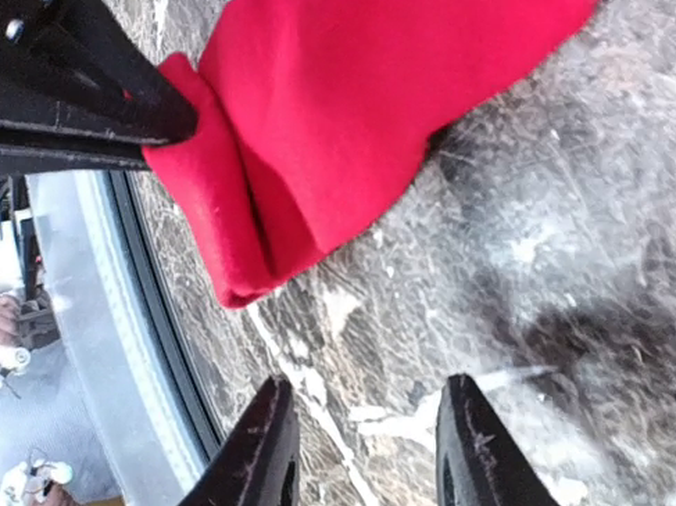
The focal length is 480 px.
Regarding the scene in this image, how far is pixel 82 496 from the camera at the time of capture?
0.804 meters

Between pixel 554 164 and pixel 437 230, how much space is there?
3.1 centimetres

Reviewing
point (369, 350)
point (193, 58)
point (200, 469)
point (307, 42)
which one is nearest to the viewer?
point (307, 42)

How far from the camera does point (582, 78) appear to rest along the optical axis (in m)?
0.072

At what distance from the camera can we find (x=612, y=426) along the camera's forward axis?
0.264ft

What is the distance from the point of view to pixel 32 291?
2.722 feet

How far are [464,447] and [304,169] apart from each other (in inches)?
3.14

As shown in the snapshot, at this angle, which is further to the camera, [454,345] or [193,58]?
[193,58]

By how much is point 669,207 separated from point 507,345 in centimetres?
4.5

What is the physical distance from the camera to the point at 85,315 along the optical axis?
0.425m

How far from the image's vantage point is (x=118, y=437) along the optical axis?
45.4 centimetres

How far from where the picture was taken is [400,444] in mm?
128

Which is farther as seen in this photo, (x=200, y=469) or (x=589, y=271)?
(x=200, y=469)

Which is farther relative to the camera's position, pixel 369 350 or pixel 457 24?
pixel 369 350

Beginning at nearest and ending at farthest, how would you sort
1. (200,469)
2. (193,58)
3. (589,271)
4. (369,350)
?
1. (589,271)
2. (369,350)
3. (193,58)
4. (200,469)

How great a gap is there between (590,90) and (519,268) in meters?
0.037

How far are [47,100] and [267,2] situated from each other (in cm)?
6.5

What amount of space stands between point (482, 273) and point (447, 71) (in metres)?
0.043

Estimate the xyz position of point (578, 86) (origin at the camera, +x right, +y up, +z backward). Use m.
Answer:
(0.042, 0.029, -0.073)

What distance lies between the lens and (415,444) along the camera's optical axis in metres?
0.124

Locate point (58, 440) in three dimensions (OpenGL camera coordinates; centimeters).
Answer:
(-55.8, -37.6, -79.2)

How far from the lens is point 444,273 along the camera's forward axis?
0.105m

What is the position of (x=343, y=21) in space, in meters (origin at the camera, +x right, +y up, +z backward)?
(0.001, 0.052, -0.099)
